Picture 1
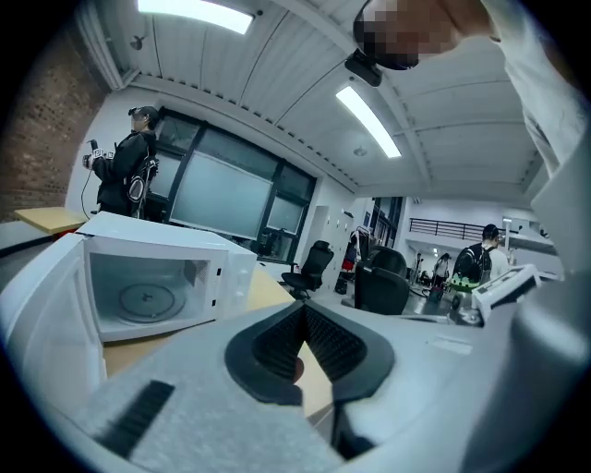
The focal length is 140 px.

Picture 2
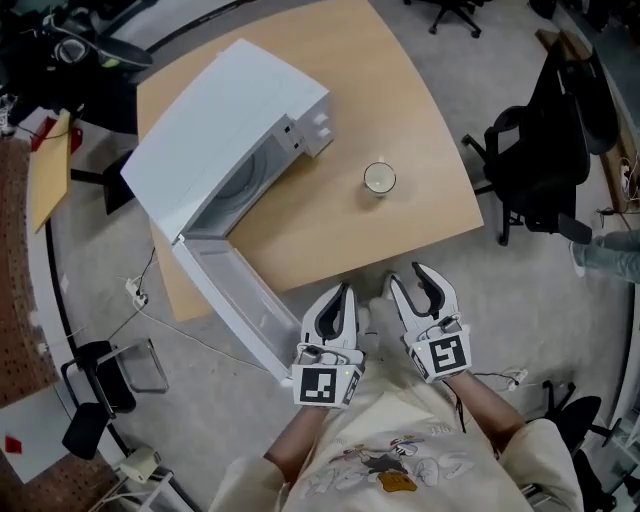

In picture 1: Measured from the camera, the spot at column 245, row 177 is 2.45 metres away.
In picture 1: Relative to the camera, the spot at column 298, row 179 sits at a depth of 3.07 metres.
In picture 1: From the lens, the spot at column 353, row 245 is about 3.57 metres away.
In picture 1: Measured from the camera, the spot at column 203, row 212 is 2.15 metres away.
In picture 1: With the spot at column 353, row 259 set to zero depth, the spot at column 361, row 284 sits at -2.57 metres.
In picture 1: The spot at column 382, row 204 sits 4.51 metres from the camera.
